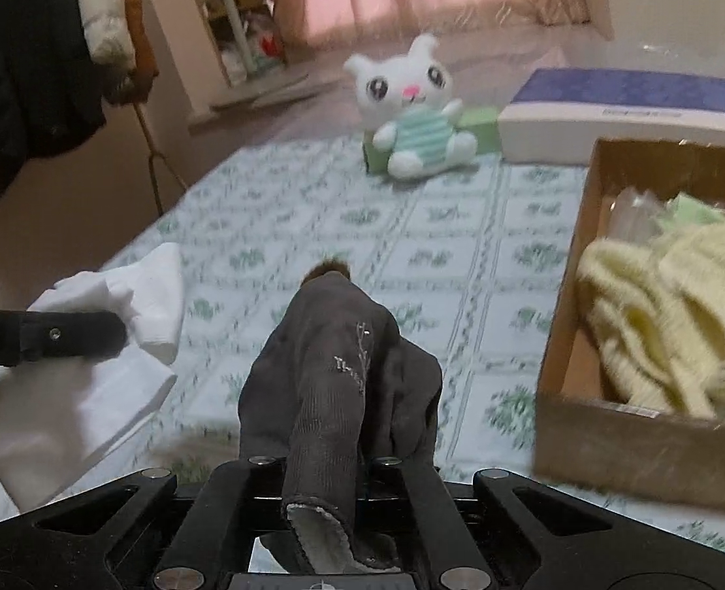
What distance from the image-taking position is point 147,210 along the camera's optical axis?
163.8 cm

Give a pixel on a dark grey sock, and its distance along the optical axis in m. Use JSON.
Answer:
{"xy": [343, 367], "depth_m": 0.113}

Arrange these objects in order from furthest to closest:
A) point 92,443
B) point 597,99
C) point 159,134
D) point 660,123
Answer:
point 159,134 → point 597,99 → point 660,123 → point 92,443

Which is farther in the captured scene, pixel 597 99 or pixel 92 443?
pixel 597 99

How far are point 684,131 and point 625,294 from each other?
0.299 meters

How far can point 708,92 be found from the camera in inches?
19.42

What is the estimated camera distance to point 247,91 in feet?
5.437

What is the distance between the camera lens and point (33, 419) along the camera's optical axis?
0.571 ft

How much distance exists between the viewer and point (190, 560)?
5.7 cm

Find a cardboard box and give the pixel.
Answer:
(563, 393)

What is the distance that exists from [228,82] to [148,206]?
0.628m

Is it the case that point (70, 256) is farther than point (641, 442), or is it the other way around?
point (70, 256)

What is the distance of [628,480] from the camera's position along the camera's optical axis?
0.671 ft

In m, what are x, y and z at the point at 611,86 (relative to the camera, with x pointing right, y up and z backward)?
(0.344, 0.287, -0.566)

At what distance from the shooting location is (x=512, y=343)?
326 mm

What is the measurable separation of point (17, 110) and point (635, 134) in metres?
1.052

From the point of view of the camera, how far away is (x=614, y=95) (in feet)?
1.752

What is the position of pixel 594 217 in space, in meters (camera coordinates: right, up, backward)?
(0.199, 0.067, -0.383)

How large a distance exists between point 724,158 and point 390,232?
35.3cm
